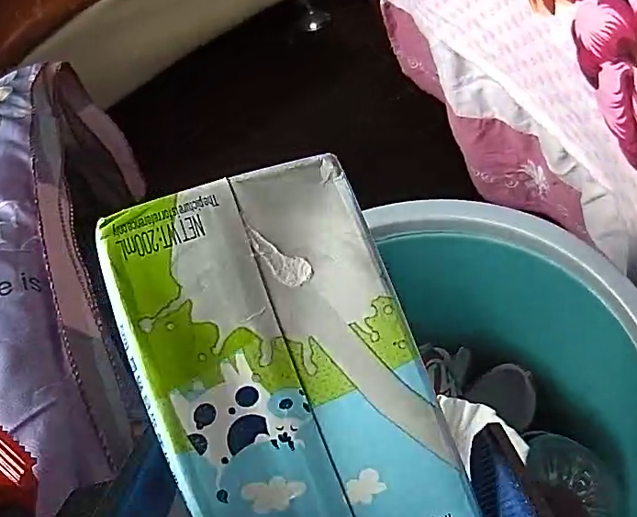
Measured from the camera, point (519, 508) is 8 cm away.
The distance from the camera to point (288, 453) comes out to 9 cm.
The distance from point (6, 54) to point (451, 270) is 94 cm.
The photo places point (451, 270) at a depth of 29 cm.
Point (241, 354) has a depth from the camera of 9 cm.
